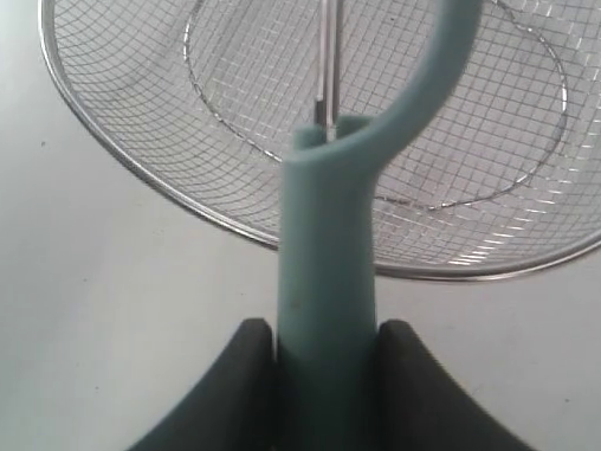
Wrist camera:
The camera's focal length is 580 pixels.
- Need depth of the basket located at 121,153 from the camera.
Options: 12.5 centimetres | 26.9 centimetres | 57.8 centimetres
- 26.9 centimetres
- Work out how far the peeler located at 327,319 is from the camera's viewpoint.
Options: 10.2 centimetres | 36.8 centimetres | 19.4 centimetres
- 10.2 centimetres
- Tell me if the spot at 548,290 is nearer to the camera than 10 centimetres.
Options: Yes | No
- No
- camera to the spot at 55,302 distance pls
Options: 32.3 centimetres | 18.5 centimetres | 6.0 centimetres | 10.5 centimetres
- 32.3 centimetres
